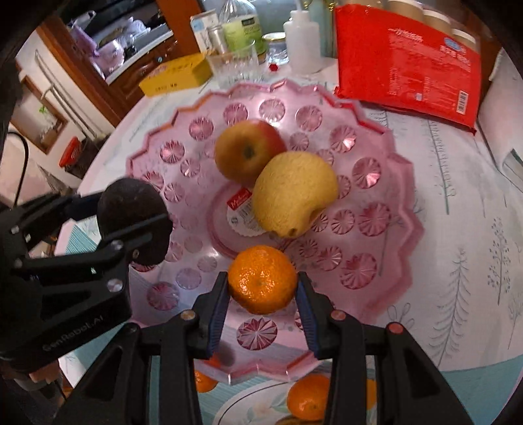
Q1. The camera defines the axes x right, y down, z forward. What's the position of the avocado relative to it in cm?
A1. (-8.1, -0.5, 10.9)

